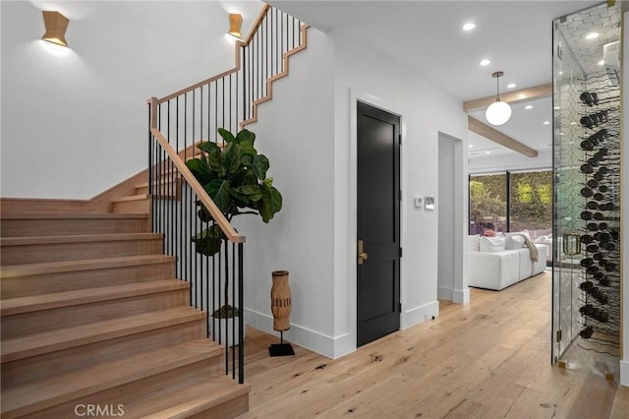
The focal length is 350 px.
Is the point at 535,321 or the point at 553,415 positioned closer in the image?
the point at 553,415

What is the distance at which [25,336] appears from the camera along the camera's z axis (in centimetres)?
213

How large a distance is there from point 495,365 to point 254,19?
574 centimetres

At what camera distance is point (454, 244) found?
5.08 meters

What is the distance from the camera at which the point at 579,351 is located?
2.91 meters

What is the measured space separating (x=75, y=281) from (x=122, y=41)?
133 inches

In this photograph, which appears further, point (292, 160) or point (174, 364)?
point (292, 160)

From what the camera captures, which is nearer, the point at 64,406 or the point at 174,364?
the point at 64,406

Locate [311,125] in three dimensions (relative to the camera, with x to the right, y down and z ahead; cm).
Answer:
(-3, -80, 332)

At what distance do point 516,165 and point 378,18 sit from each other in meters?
8.49

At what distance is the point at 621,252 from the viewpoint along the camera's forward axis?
263 cm

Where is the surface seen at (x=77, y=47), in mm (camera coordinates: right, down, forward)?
(-2801, -1908, 4117)

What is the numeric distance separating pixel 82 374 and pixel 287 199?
216 centimetres

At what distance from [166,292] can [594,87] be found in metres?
3.81

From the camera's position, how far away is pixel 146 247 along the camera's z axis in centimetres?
321

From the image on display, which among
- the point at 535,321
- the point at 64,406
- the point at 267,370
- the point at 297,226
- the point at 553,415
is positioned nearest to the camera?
the point at 64,406

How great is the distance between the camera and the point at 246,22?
5641mm

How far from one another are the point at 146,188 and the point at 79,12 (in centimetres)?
222

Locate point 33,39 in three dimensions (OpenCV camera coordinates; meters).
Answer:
(-3.08, -1.86, 3.83)

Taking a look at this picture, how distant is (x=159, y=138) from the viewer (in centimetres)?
318

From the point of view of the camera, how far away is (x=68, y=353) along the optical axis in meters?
2.07

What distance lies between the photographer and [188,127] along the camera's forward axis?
503 centimetres

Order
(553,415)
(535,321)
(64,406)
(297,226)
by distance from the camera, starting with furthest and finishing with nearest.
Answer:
(535,321) → (297,226) → (553,415) → (64,406)
